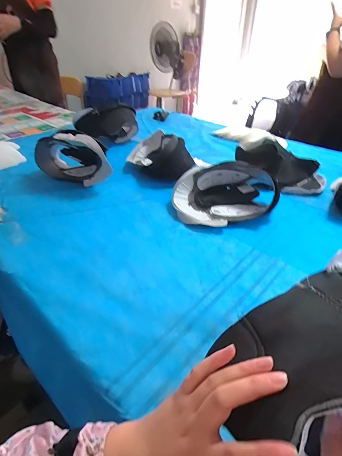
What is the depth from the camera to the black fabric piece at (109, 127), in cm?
121.9
